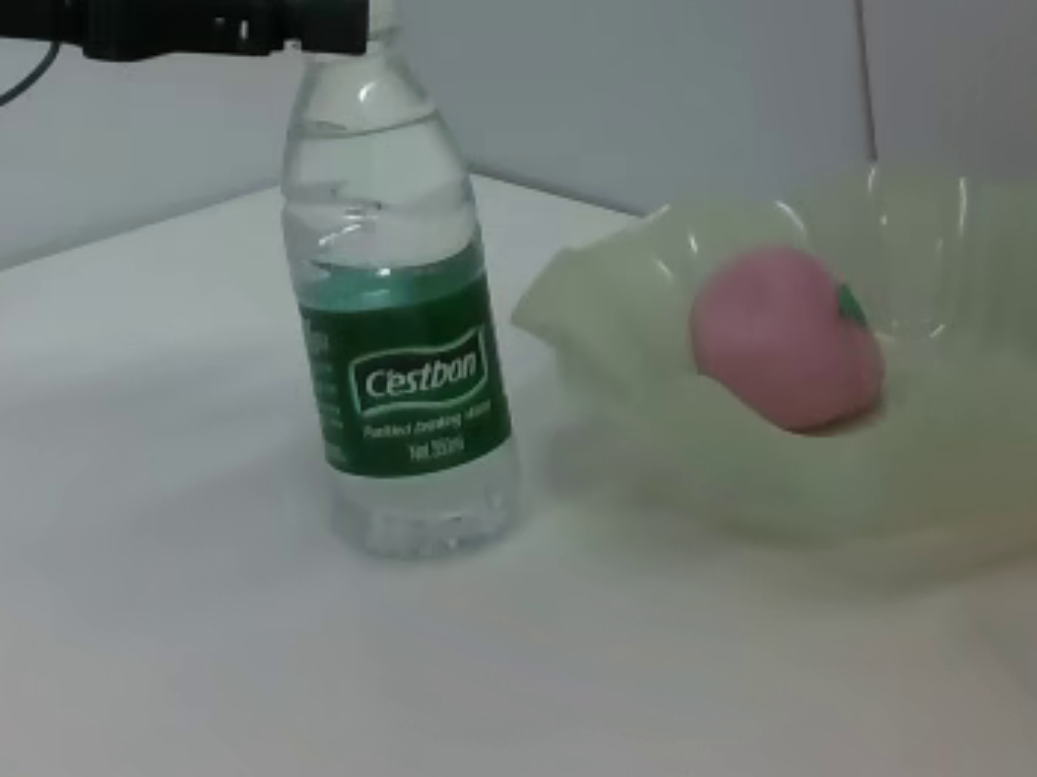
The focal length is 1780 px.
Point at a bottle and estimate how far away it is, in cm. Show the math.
Location: (376, 184)
Opposite edges: (294, 280), (481, 248)
Size in the image = √((481 - 294)² + (280 - 248)²) = 190 px
Actual size ≈ 5.7 cm
Distance from the camera = focal length × actual size / size in the image = 1780 × 5.7 / 190 = 53.4 cm
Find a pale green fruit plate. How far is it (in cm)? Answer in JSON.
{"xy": [973, 273], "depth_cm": 64.0}
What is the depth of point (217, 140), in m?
1.002
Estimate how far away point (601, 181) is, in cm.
87.2
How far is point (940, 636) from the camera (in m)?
0.466
